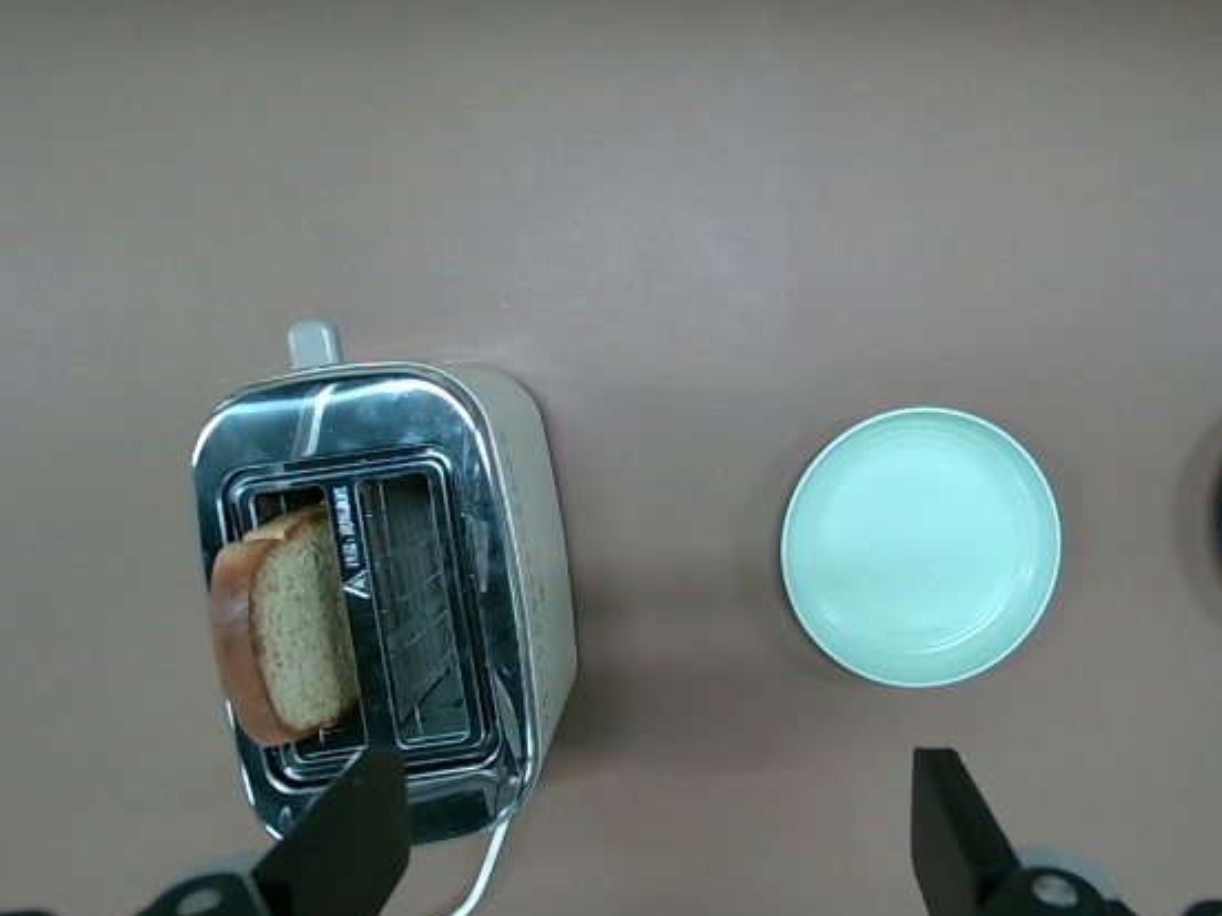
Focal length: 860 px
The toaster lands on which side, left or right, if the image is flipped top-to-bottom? left
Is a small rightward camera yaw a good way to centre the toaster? no
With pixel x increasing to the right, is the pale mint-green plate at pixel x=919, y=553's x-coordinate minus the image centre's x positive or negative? positive
